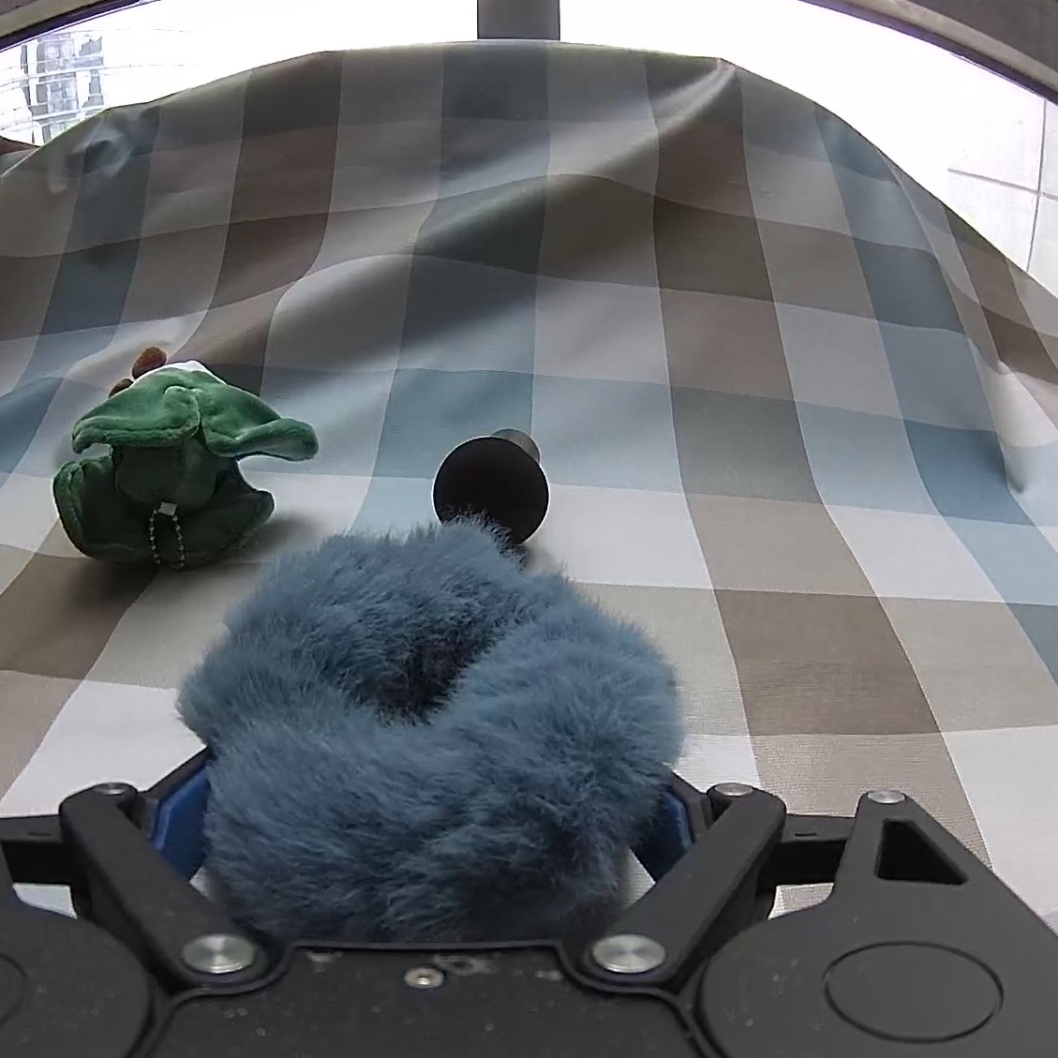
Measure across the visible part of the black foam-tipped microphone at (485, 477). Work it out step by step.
Physical span ≈ 3.6 cm
Edge pixels: (442, 463), (548, 498)
Span in pixels = √((548 − 442)² + (498 − 463)²) = 112 px
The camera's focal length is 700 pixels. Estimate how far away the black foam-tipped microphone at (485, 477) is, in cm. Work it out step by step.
Depth = focal length × physical span ÷ span in pixels = 700 × 3.6 ÷ 112 = 22.5 cm
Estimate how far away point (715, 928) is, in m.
0.062
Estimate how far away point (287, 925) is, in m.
0.096
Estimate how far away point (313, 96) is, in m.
0.349
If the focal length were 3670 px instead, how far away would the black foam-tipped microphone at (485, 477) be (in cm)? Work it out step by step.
Depth = focal length × physical span ÷ span in pixels = 3670 × 3.6 ÷ 112 = 118.0 cm
